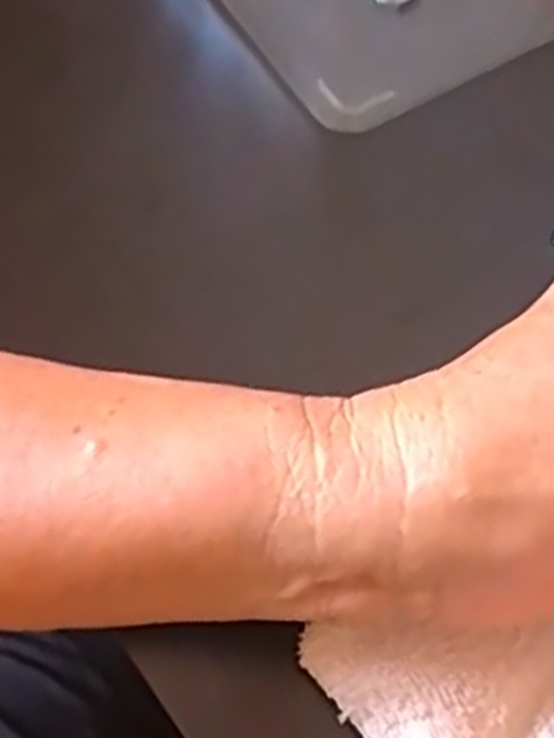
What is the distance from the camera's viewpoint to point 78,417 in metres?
0.226

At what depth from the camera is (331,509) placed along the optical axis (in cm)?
20.6

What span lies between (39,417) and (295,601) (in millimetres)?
73

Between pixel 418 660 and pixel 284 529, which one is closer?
pixel 284 529

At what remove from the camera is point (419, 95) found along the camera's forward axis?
35.2 cm

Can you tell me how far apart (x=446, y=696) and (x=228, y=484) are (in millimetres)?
82

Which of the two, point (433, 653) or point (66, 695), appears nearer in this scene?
point (433, 653)

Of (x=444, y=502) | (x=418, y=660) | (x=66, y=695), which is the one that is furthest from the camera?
(x=66, y=695)

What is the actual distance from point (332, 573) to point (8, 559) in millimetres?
76

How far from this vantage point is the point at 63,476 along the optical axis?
0.221 m

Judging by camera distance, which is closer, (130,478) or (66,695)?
(130,478)

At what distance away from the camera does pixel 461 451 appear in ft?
0.652

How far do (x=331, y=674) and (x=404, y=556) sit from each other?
65 mm

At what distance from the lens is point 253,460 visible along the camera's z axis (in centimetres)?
21.2

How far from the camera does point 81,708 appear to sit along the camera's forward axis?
42.7 cm

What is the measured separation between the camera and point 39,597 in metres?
0.236

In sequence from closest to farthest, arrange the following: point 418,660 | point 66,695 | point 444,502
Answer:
point 444,502, point 418,660, point 66,695

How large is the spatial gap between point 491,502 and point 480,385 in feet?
0.080

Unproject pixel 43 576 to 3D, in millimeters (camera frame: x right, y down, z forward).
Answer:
(-56, 49, 229)

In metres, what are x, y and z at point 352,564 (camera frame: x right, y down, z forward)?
(0.016, 0.041, 0.210)

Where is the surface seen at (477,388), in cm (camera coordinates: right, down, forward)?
(4.1, 0.4, 20.4)

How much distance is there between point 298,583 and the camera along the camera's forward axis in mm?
220
